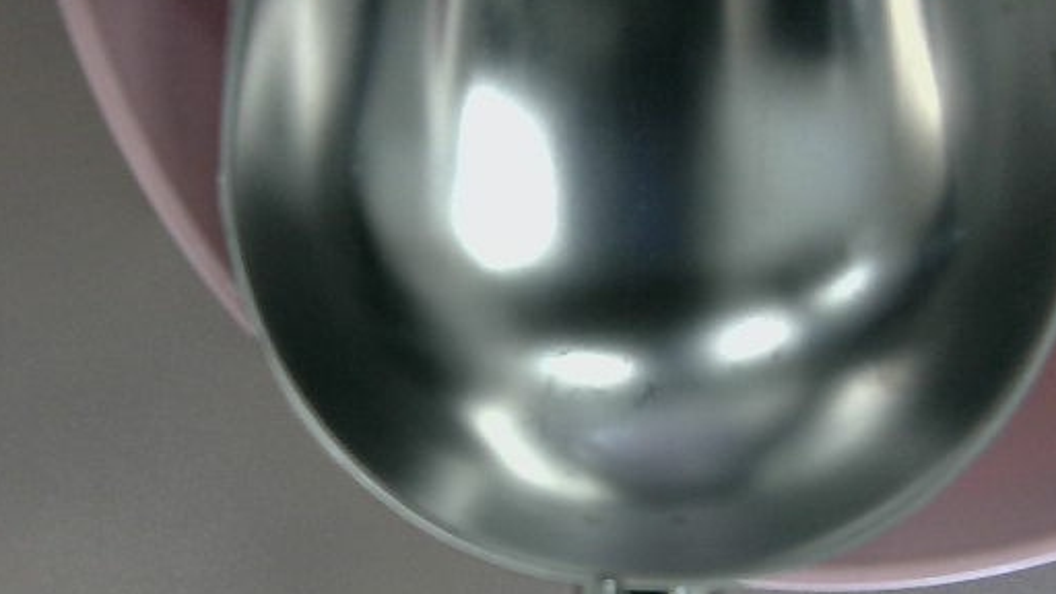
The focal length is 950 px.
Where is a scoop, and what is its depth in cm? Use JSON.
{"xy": [658, 205], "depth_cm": 10.7}
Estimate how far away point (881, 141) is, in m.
0.11
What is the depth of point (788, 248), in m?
0.11
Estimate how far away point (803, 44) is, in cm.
10.7
